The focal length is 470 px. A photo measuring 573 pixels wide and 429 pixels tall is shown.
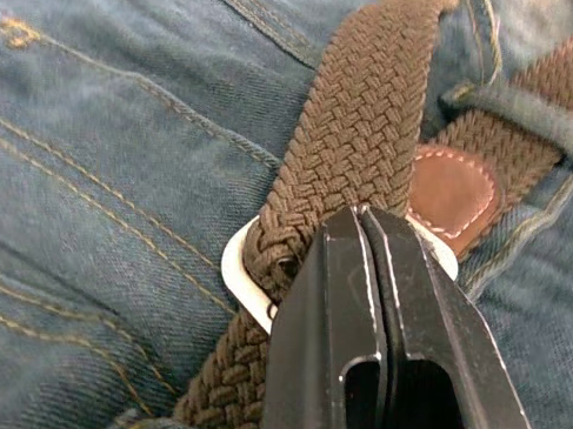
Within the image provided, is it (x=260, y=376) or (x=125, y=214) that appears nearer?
(x=260, y=376)

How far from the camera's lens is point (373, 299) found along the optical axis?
0.214ft

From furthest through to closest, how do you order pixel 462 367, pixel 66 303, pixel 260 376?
pixel 66 303 → pixel 260 376 → pixel 462 367

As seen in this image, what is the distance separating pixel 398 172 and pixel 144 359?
0.220 ft

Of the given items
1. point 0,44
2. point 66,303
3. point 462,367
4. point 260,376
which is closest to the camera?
point 462,367

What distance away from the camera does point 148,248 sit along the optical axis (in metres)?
0.114

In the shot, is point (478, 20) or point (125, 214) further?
point (478, 20)

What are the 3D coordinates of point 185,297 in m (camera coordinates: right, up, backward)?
(-0.022, -0.019, -0.107)

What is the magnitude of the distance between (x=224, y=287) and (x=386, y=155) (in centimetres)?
4.8

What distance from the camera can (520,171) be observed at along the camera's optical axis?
0.123m

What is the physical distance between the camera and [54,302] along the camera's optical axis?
10.6 cm

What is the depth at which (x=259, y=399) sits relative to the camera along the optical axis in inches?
3.22

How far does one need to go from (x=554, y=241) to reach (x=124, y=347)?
0.354ft

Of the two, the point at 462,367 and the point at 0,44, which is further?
the point at 0,44

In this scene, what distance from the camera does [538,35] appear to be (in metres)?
0.169

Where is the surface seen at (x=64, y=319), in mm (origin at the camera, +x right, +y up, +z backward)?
(-47, -22, -104)

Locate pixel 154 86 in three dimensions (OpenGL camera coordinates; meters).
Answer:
(-0.041, 0.040, -0.145)

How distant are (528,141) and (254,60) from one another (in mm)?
94

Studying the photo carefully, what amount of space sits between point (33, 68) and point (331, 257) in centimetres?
12.9

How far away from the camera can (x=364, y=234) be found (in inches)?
3.15

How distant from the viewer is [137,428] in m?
0.088

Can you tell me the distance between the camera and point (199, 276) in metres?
0.110

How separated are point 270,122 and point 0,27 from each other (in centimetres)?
10.0
